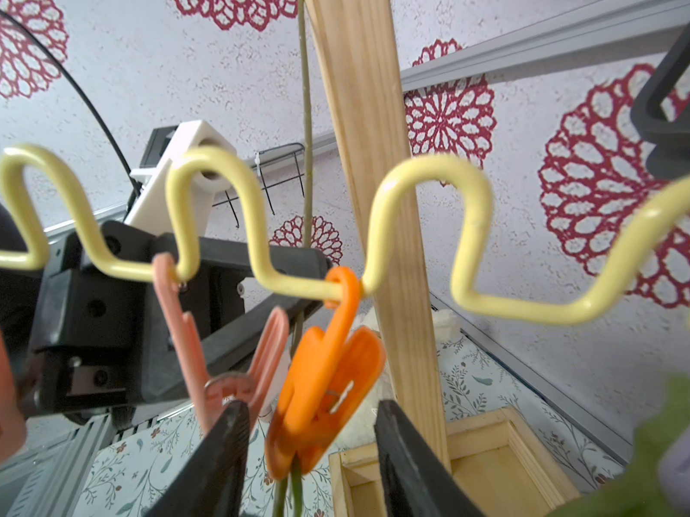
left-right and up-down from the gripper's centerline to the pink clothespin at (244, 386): 0.024 meters left, 0.004 meters up
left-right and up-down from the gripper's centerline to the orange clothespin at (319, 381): 0.002 meters right, 0.022 meters up
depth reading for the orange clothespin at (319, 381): 0.081 meters
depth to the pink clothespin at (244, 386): 0.100 meters
